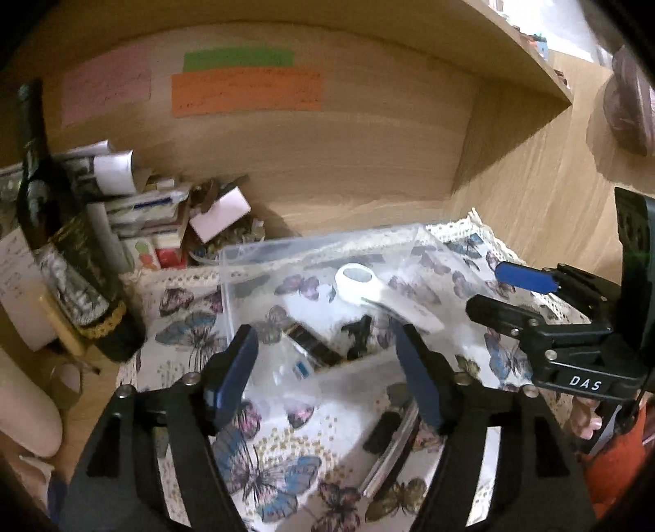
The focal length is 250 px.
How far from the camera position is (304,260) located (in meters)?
0.332

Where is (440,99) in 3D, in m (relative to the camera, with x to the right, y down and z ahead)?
(0.204, -0.297, 0.348)

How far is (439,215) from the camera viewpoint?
1.746 ft

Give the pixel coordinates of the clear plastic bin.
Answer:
(327, 254)

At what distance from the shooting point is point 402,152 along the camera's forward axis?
0.400 metres

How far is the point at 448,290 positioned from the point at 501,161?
0.272 meters

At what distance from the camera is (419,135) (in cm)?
38.6

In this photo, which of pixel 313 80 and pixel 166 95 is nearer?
pixel 166 95

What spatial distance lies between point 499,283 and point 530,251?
0.286 feet

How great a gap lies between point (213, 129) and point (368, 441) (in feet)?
1.264

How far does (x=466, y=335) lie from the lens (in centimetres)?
27.0

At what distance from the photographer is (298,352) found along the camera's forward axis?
0.238m

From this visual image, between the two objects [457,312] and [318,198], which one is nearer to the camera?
[457,312]

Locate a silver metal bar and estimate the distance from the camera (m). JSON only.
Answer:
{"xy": [393, 442], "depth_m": 0.163}

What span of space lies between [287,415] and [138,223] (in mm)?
226

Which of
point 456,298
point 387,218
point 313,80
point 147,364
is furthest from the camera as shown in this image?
point 387,218

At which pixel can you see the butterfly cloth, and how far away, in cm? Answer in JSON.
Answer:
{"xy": [266, 463], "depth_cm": 14.8}

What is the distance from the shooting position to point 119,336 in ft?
0.592

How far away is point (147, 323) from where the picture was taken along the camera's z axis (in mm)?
232

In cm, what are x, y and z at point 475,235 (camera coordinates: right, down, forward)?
(29.4, -5.7, 43.8)
